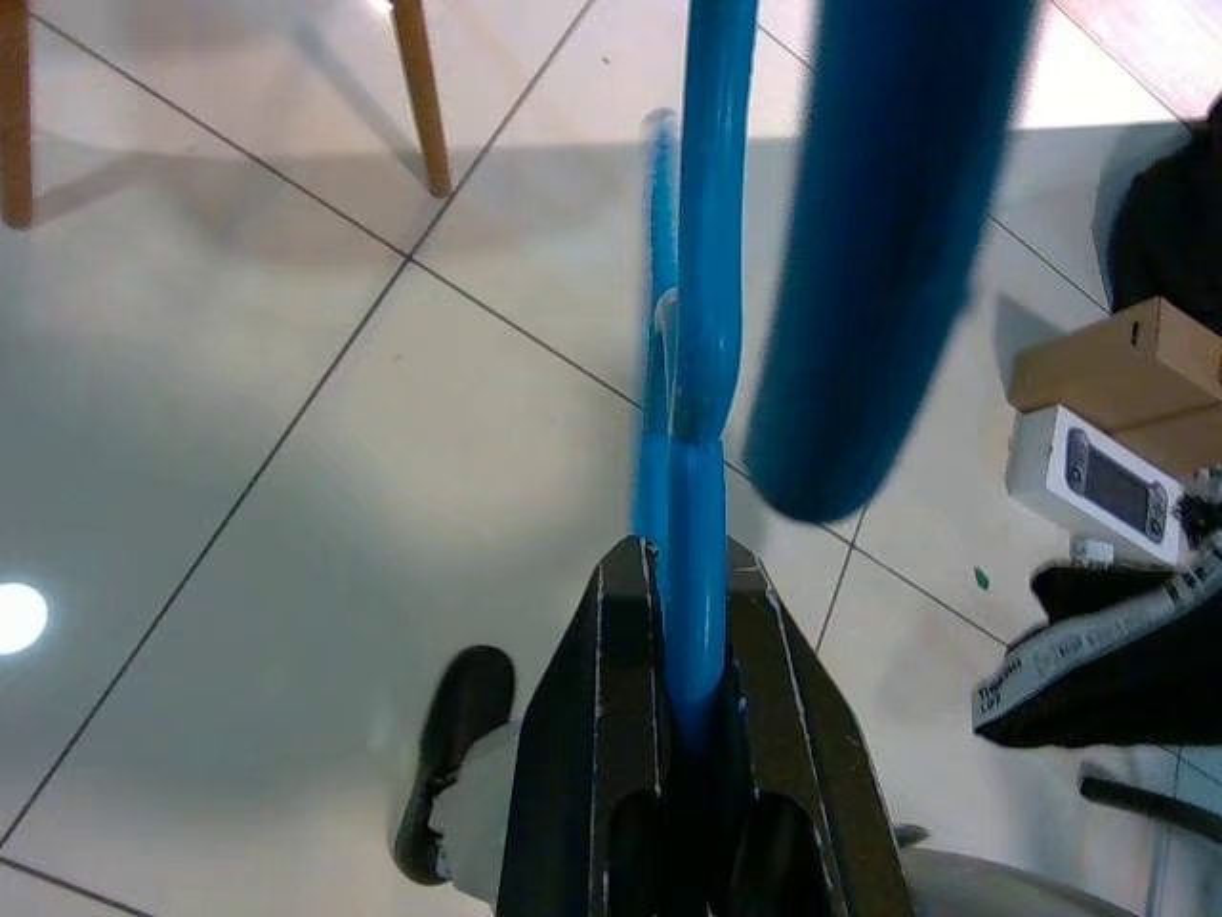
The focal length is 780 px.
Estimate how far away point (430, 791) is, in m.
0.61
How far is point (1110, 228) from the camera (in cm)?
117.3
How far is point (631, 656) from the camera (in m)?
0.08
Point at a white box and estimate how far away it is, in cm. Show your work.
Position in the image: (1072, 472)
Endpoints: (1012, 435), (1181, 543)
Size in the image = sqrt((1181 - 1012)**2 + (543 - 435)**2) = 201 px
Real size ~ 26.6 cm
Distance from the camera = focal length * real size / size in the image = 780 * 26.6 / 201 = 103.2 cm
